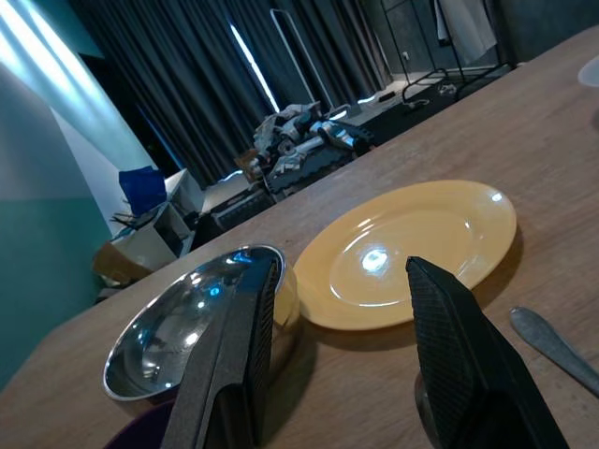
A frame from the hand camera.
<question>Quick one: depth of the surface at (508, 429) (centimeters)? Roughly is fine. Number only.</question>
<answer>6</answer>
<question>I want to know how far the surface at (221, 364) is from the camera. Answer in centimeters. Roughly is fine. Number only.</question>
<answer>7</answer>
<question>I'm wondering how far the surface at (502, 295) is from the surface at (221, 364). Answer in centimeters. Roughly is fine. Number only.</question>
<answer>23</answer>
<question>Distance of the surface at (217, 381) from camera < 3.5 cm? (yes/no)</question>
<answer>no</answer>
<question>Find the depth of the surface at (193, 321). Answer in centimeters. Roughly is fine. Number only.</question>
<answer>34</answer>
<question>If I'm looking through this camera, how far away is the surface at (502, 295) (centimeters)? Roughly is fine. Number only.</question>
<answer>25</answer>
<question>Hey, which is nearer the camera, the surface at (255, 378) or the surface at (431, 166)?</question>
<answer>surface at (255, 378)</answer>
